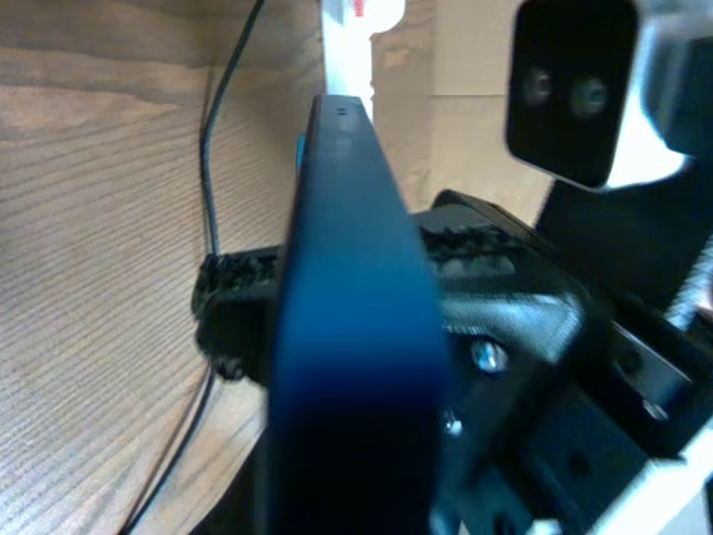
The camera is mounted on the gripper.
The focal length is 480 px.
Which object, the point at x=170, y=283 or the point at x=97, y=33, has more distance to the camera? the point at x=170, y=283
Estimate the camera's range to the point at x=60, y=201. 0.202 m
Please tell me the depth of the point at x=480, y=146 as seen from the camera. 0.838 m
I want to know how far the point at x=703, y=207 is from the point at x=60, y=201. 0.226 m
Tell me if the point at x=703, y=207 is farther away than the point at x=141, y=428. no
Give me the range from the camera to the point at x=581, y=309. 0.112 m
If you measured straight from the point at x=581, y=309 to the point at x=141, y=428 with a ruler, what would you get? 0.247 m
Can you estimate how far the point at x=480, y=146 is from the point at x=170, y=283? 0.683 m
